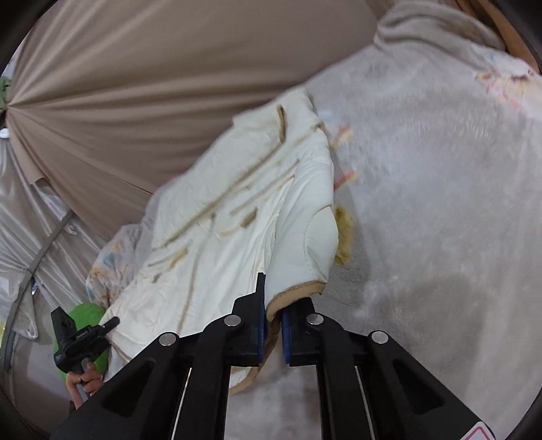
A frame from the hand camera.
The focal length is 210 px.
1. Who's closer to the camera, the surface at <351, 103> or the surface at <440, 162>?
the surface at <440, 162>
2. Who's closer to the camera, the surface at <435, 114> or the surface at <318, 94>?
the surface at <435, 114>
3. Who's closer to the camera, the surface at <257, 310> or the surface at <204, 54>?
the surface at <257, 310>
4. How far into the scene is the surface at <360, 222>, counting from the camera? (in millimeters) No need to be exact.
195 millimetres
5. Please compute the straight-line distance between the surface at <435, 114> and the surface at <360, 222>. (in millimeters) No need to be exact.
192 millimetres
